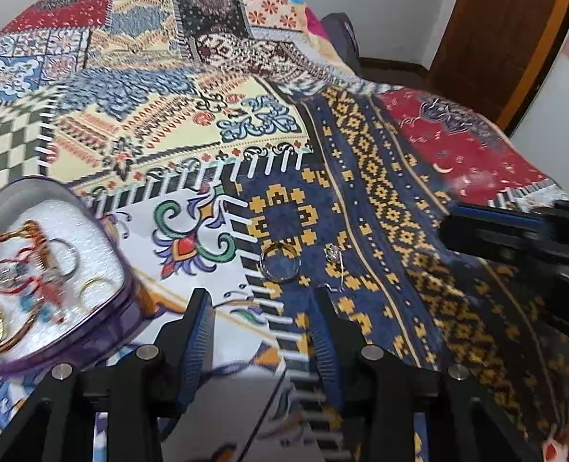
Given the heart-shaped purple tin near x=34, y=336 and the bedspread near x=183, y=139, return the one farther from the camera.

bedspread

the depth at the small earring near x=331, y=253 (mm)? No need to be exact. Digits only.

170

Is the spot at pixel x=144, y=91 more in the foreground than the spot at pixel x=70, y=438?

no

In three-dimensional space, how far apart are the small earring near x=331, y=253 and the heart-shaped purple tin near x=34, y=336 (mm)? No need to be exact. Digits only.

158

